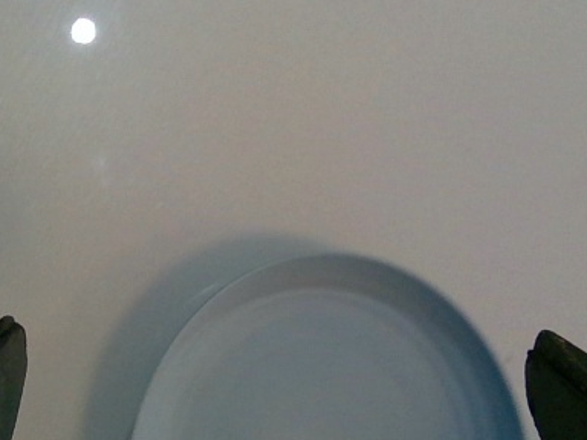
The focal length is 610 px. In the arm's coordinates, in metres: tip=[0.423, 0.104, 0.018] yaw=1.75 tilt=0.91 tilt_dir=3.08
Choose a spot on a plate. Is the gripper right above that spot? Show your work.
Plate: pixel (326, 422)
Where the gripper would land: (100, 401)
Gap right in the picture ~ 0.110 m
Gap up in the picture ~ -0.006 m
Picture right, in the arm's axes = (cos(yaw), sin(yaw)) = (cos(1.75), sin(1.75)) = (-0.178, 0.984)
Picture up, in the arm's axes = (-sin(yaw), cos(yaw)) = (-0.984, -0.178)
Move = gap right * picture right + gap up * picture up = 0.110 * (-0.178, 0.984) + (-0.006) * (-0.984, -0.178) = (-0.014, 0.109) m
Goal = tip + move = (0.423, 0.104) + (-0.014, 0.109) = (0.409, 0.213) m
Length of the move = sqrt((-0.014)**2 + 0.109**2) = 0.110 m
Lined up (within 0.02 m)? 0.110 >= 0.02, so no
